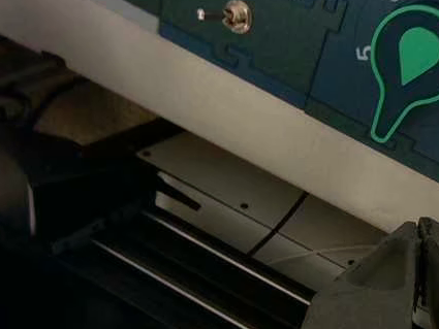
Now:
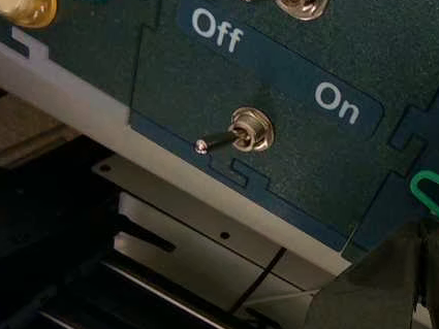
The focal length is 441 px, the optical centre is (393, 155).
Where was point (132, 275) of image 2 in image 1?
[165, 221]
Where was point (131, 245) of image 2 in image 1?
[169, 205]
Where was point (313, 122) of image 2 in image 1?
[275, 2]
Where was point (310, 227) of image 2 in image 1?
[281, 91]
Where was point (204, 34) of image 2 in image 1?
out of view
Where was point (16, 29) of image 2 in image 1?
out of view
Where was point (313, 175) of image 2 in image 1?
[279, 45]
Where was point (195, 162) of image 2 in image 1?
[204, 54]
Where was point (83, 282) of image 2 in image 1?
[125, 222]
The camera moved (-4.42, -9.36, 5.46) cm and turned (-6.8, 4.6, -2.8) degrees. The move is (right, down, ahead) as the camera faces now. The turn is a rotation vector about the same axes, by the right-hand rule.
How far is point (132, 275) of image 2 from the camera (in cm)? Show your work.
Match in image 1: (165, 221)
Lens distortion: small
Without the rotation = (165, 221) rotated by (6.8, -4.6, 2.8) degrees = (119, 158)
Disparity in y = 158 - 275 = -117 px
Pixels from centre = 158 - 155 = 3 px
Depth = (focal length · move down - pixels from centre · move ahead) / disparity = (441 · (-9.36) - 3 · 5.46) / (-117) = (-4127.76 - 16.38) / (-117) = -4144.14 / (-117) = 35.4 cm
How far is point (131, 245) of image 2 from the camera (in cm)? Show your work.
Match in image 1: (169, 205)
Lens distortion: small
Without the rotation = (169, 205) rotated by (6.8, -4.6, 2.8) degrees = (123, 141)
Disparity in y = 141 - 245 = -104 px
Pixels from centre = 141 - 155 = -14 px
Depth = (focal length · move down - pixels from centre · move ahead) / disparity = (441 · (-9.36) - (-14) · 5.46) / (-104) = (-4127.76 - (-76.44)) / (-104) = -4051.32 / (-104) = 39.0 cm
